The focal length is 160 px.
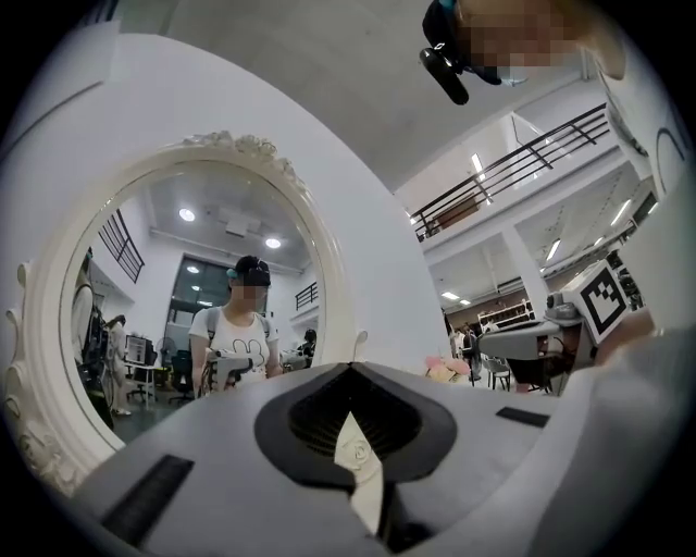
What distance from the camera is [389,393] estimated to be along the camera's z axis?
6.2 centimetres

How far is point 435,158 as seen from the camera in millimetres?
3692

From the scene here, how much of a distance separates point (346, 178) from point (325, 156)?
140 mm

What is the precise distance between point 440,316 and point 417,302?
34.0 centimetres

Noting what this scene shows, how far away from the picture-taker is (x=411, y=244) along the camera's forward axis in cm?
94.9

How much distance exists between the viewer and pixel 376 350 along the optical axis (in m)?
0.37

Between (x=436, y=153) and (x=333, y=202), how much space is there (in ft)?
16.76

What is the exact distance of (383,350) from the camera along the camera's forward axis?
38.3 centimetres

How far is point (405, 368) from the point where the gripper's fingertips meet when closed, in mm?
394

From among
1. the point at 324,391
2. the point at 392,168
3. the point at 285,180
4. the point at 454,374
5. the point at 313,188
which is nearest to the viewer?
the point at 324,391

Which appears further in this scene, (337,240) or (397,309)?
(397,309)

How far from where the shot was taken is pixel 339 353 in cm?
27.8

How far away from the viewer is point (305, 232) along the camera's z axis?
373 mm

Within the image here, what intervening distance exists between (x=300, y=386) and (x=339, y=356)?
0.22 m

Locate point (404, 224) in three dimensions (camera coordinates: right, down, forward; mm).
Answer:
(368, -356, 1018)

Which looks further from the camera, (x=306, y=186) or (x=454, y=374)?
(x=306, y=186)

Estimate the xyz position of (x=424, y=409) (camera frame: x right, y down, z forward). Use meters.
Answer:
(0.028, 0.048, 0.047)

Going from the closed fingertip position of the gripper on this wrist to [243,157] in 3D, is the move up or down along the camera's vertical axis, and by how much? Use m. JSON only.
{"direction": "up", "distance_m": 0.340}

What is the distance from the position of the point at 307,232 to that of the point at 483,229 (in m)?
3.28

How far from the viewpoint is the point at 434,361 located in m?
0.30

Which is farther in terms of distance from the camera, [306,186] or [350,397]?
[306,186]

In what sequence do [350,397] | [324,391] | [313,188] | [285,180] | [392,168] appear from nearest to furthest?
[324,391] → [350,397] → [285,180] → [313,188] → [392,168]

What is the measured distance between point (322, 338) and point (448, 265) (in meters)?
3.55

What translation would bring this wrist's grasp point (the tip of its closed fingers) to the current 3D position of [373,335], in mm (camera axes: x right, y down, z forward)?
(54, 85, 273)

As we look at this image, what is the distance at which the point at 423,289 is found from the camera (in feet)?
2.57

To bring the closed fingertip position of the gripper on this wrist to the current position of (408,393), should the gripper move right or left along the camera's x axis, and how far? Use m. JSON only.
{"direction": "right", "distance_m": 0.018}

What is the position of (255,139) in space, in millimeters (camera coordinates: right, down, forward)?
(-223, -335, 293)
